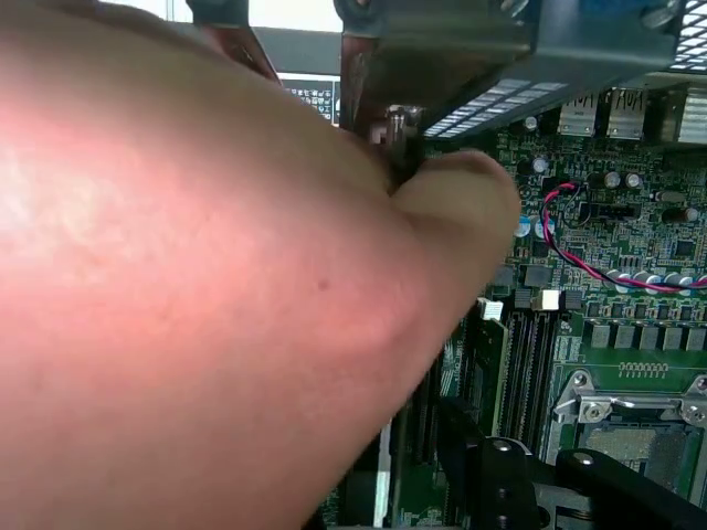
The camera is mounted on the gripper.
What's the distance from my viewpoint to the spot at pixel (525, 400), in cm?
18.6 centimetres
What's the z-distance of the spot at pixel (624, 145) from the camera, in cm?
16.9 centimetres
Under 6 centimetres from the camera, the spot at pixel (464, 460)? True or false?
false
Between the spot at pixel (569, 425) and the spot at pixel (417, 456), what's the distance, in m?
0.069 metres
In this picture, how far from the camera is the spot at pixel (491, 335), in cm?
16.1 centimetres
